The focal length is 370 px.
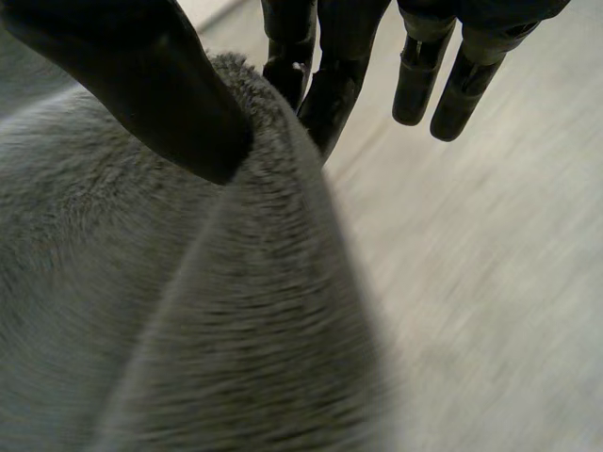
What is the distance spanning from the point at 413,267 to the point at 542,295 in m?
0.183

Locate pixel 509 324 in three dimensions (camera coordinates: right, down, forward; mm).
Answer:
(297, 143, 519)

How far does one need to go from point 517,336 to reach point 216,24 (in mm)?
911

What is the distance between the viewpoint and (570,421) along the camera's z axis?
459mm

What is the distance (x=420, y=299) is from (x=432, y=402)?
0.139 metres

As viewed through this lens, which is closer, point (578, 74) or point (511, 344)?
point (511, 344)

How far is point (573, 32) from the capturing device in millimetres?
742

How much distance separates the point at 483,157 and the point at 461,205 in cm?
10.8

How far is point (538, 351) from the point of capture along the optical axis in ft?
1.634

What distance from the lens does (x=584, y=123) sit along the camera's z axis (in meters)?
0.646

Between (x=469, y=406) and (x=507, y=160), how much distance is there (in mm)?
406

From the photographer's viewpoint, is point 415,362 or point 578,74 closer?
point 415,362

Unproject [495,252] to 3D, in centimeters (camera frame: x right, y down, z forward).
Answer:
(30.3, 4.6, 56.8)

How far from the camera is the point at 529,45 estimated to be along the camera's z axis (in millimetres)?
742

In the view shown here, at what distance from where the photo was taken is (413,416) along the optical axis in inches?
19.10

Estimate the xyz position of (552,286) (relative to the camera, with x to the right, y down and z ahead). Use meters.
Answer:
(0.369, 0.093, 0.534)

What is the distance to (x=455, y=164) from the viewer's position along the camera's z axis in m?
0.649

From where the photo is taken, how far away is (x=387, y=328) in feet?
1.753

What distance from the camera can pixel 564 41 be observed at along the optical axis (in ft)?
2.407

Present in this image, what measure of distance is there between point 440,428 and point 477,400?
2.42 inches
